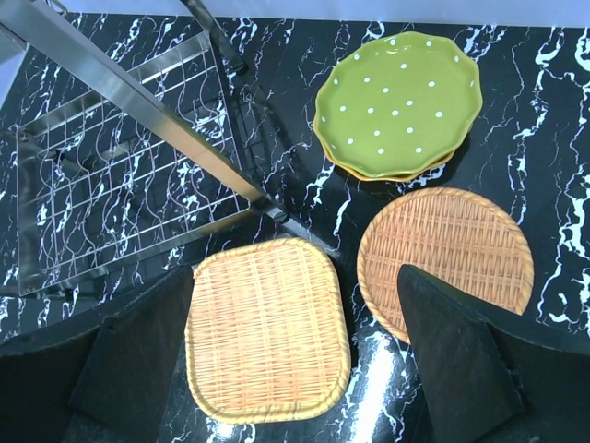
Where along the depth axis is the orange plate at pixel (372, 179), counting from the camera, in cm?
43.0
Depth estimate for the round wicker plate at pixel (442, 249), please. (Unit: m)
0.393
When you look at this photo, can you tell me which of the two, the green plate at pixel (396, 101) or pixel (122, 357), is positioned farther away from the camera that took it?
green plate at pixel (396, 101)
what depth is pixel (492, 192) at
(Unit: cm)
41.1
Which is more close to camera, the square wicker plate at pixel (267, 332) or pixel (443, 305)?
pixel (443, 305)
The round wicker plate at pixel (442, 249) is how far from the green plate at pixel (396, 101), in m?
0.189
